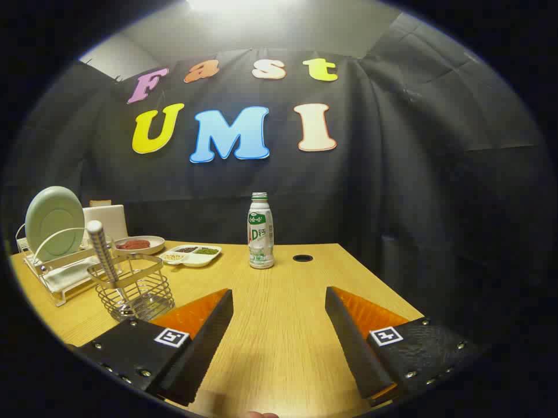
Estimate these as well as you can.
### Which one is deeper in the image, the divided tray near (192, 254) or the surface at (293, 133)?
The surface at (293, 133)

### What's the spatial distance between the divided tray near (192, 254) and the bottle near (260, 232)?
202 mm

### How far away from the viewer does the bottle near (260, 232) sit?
419 mm

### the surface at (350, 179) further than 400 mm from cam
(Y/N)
Y

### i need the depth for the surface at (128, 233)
715 mm

